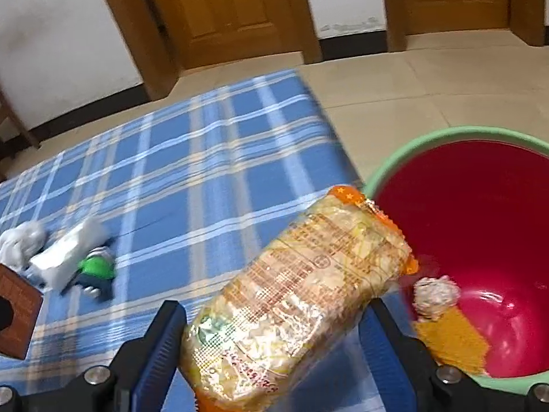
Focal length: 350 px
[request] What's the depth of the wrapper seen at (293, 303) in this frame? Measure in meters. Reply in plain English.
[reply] Depth: 0.11 m.
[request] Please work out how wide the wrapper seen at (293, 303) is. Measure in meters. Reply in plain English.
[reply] Best guess: 0.04 m.
